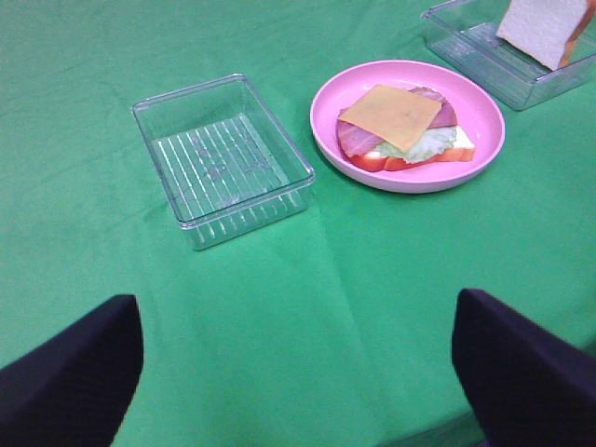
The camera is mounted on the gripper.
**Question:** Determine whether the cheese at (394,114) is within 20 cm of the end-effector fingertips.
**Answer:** No

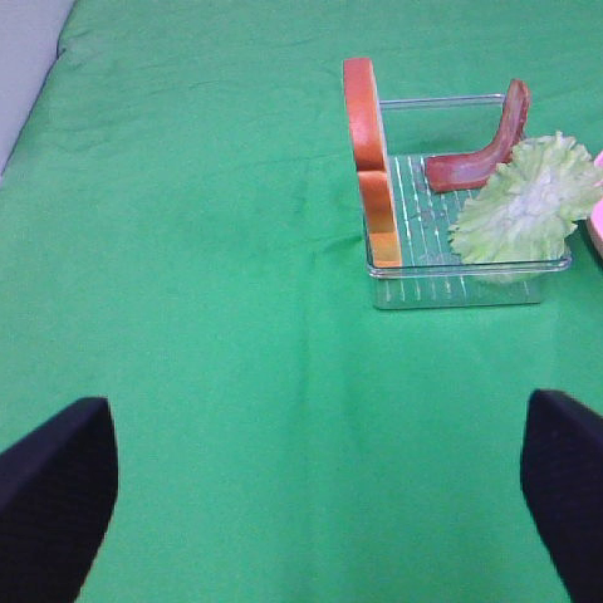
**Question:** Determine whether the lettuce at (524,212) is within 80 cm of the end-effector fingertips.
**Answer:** Yes

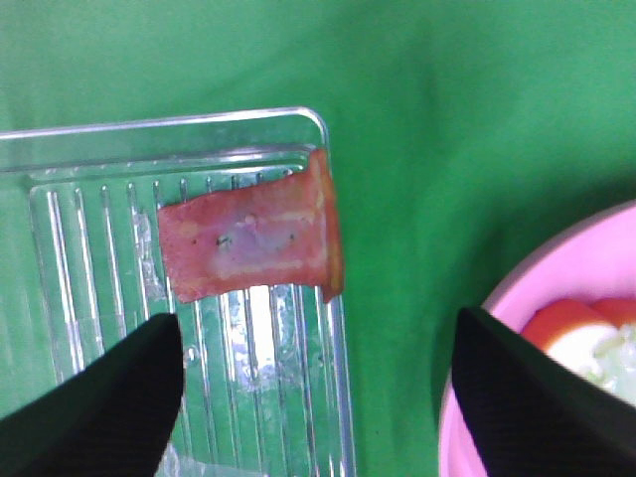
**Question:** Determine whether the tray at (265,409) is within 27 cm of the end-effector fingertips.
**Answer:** Yes

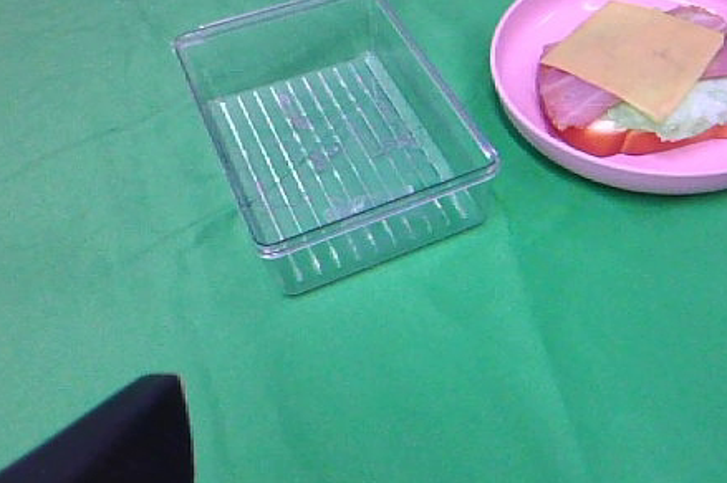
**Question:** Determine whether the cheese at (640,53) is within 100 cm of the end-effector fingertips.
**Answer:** Yes

